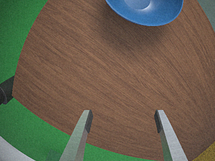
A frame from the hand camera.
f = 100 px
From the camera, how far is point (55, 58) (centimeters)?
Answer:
26.4 centimeters
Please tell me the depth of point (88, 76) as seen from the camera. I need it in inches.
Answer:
11.2 inches
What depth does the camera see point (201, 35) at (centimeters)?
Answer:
23.0 centimeters
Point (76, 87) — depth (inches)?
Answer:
11.7 inches
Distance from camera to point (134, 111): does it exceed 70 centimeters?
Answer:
Nope
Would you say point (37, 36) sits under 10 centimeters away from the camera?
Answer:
Nope
